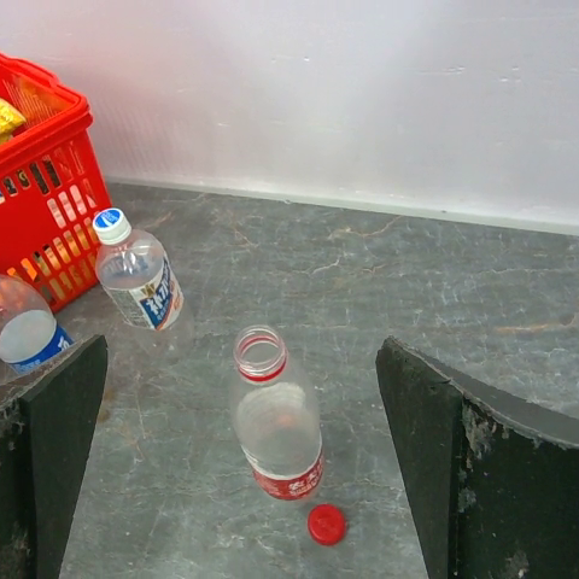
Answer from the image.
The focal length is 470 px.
Query: When a scanner sweeps this picture from top to bottom, does it reach the blue-labelled bottle at (10,319) later than the red-labelled bottle at (275,409)?
Result: no
Query: Which way, right or left, is the correct direction to pan the camera to centre the blue-labelled bottle at (10,319)?
Result: left
Query: If the arm swaps the places of the red cap at (326,519) and the blue-labelled bottle at (10,319), which way does the blue-labelled bottle at (10,319) travel in the image, left or right?
Result: right
Query: From the camera's view, which side of the gripper is the red cap at (326,519) on, left or right?
Result: right
